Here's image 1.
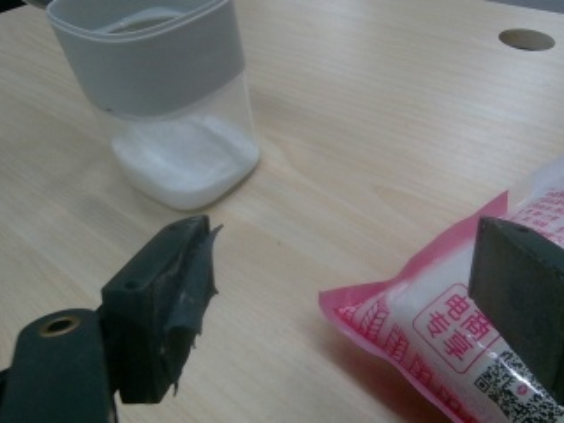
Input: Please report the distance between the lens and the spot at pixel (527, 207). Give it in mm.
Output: 157 millimeters.
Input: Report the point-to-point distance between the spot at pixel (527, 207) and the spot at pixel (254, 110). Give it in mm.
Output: 207 millimeters.
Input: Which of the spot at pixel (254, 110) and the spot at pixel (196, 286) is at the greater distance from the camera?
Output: The spot at pixel (254, 110).
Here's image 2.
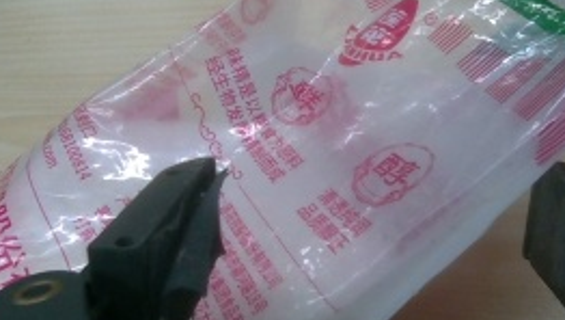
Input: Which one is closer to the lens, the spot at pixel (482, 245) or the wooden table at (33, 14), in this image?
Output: The spot at pixel (482, 245).
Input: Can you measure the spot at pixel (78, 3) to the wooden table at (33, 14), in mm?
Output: 30 millimeters.
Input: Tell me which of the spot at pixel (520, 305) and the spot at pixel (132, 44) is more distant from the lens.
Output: The spot at pixel (132, 44).
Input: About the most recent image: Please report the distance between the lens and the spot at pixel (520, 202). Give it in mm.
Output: 160 millimeters.
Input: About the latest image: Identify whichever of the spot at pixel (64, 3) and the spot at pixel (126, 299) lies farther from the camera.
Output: The spot at pixel (64, 3).
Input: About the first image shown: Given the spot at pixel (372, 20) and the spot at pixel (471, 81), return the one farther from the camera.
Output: The spot at pixel (372, 20).
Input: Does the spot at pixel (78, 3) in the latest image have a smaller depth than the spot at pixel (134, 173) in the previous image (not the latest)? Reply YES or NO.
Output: NO.
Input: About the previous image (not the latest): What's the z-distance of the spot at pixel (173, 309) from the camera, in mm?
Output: 76 millimeters.
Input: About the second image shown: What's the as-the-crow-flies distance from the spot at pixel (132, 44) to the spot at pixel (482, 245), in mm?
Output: 211 millimeters.
